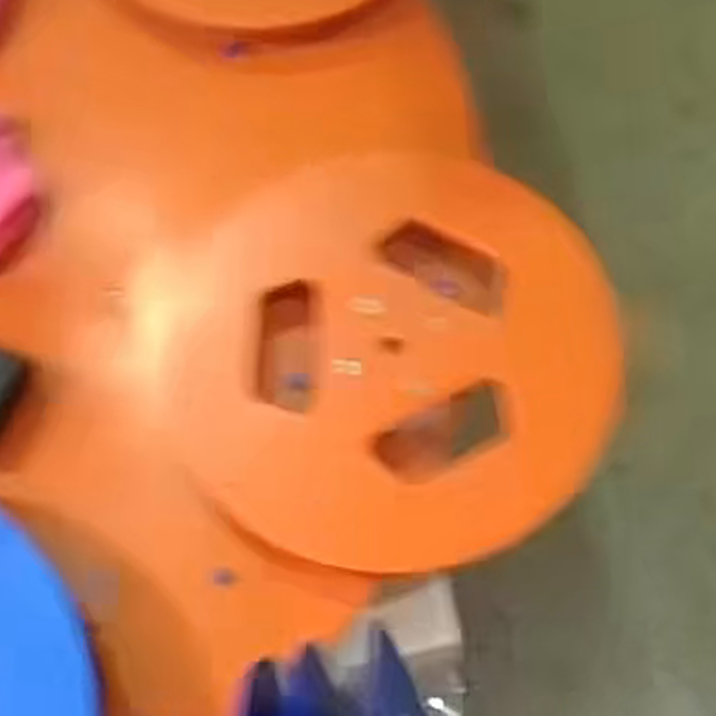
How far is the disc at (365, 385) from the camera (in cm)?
74.4
